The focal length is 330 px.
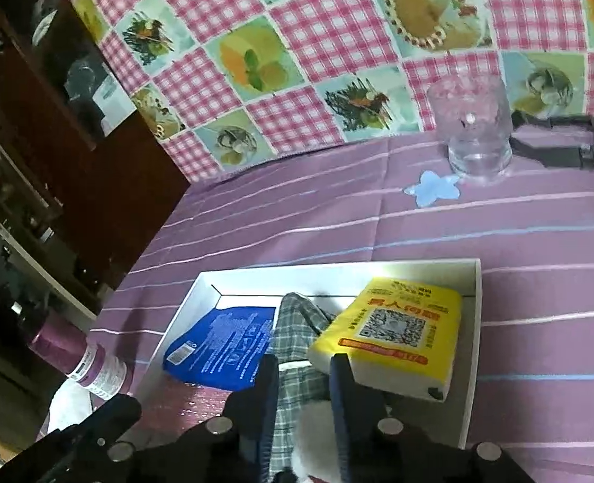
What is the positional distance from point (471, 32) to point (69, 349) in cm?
56.6

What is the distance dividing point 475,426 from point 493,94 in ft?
0.902

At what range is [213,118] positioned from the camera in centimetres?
52.0

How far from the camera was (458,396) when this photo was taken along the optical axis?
159mm

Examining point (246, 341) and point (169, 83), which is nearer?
point (246, 341)

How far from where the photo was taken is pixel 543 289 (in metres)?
0.183

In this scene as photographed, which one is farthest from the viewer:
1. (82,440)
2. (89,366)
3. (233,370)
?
(89,366)

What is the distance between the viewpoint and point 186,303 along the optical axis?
31.4 centimetres

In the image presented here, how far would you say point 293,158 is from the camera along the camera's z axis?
53.9cm

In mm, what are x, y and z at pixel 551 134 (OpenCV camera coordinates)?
(291, -136, 279)

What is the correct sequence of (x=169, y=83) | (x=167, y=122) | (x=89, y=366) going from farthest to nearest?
(x=167, y=122) > (x=169, y=83) > (x=89, y=366)

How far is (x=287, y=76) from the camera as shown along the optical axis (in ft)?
1.364

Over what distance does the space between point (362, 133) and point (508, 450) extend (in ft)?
1.454

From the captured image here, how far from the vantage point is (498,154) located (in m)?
0.275

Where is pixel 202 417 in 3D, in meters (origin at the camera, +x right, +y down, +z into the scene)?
(-0.071, 0.128, 0.208)

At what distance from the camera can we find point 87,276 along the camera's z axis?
2182 millimetres

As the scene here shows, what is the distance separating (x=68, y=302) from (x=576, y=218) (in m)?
2.390

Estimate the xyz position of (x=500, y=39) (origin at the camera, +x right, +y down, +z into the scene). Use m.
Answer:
(0.229, -0.243, 0.268)

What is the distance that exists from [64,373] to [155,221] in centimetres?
65.1

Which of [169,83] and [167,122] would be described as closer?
[169,83]

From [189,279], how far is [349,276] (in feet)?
0.851

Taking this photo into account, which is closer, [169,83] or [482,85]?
[482,85]

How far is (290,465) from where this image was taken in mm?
141
